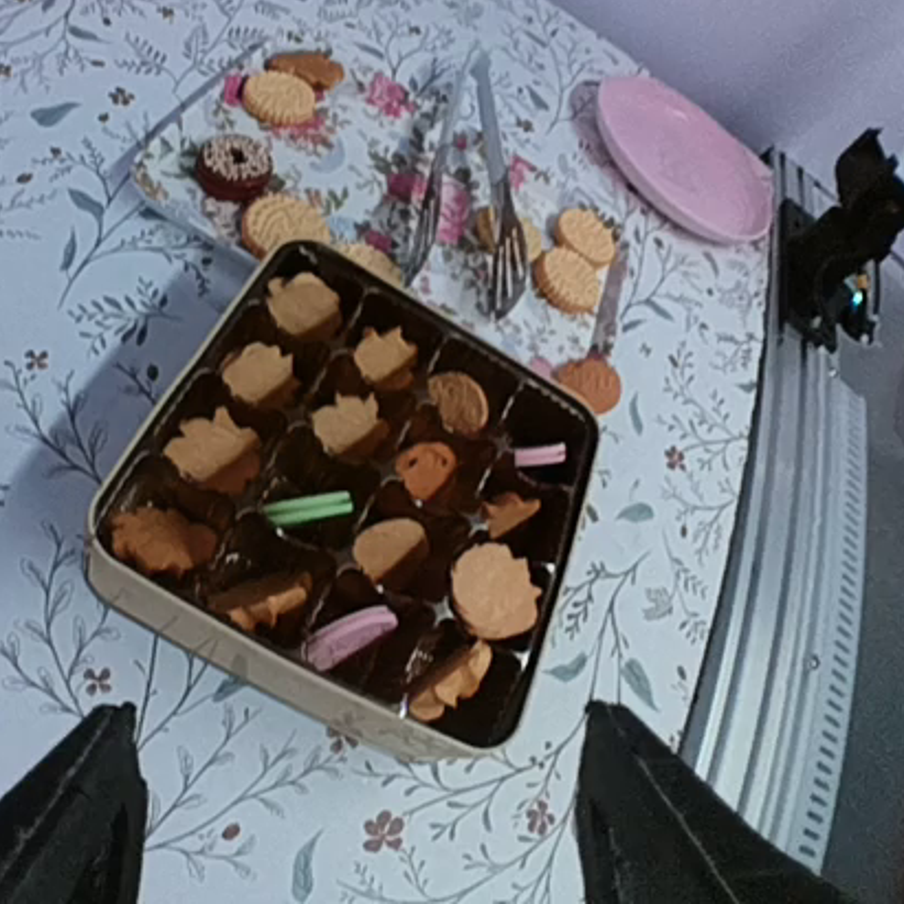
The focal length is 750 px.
Input: Relative to the round golden cookie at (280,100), is steering to the right a move toward or away from it?
A. toward B. away from
Output: B
Input: Counting pixel columns from the left edge, does the round golden cookie come after the middle column?
A. yes B. no
Output: B
